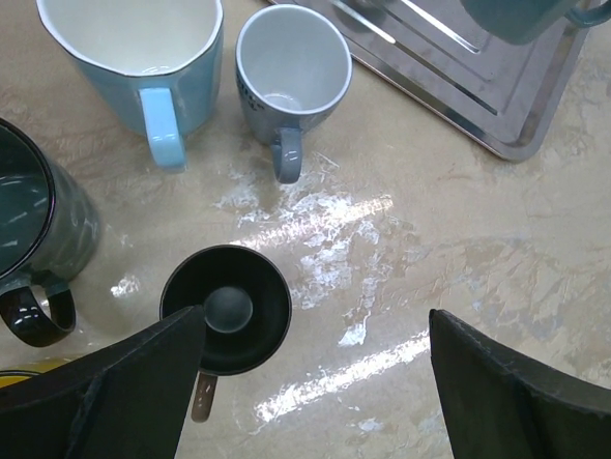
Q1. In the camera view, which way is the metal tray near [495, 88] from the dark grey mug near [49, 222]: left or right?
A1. right

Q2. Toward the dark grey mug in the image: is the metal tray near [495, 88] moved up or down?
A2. down

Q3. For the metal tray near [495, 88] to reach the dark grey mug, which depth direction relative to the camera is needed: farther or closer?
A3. closer

